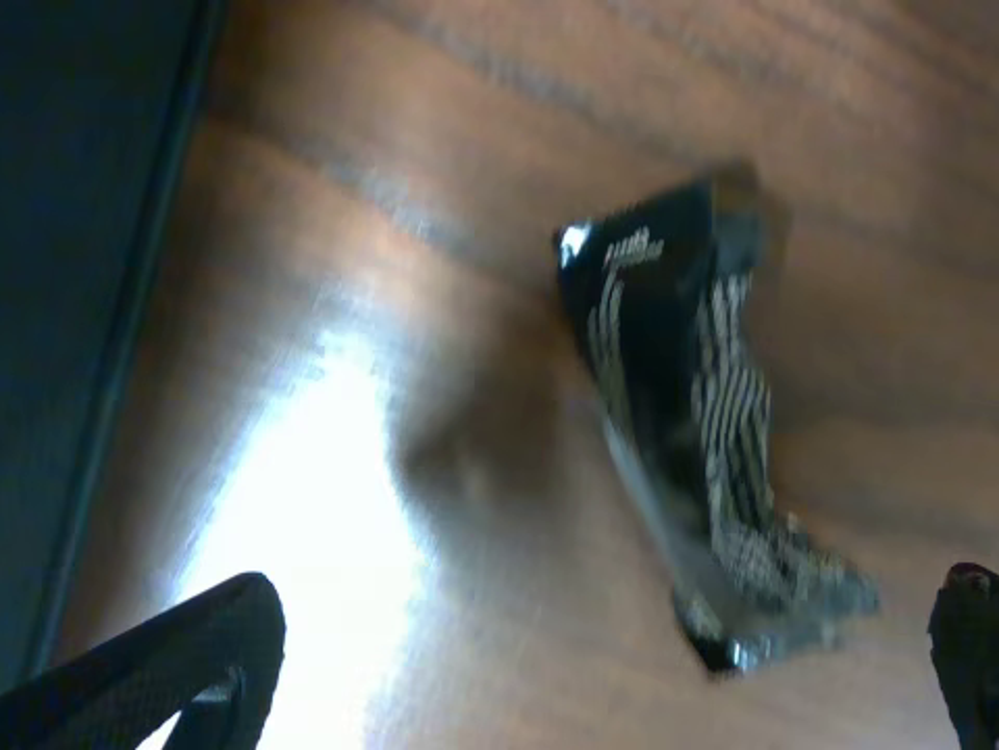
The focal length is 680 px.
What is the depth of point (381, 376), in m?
0.120
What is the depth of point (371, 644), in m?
0.129
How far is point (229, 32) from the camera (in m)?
0.109
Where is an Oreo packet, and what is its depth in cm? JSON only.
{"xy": [656, 261], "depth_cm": 10.3}
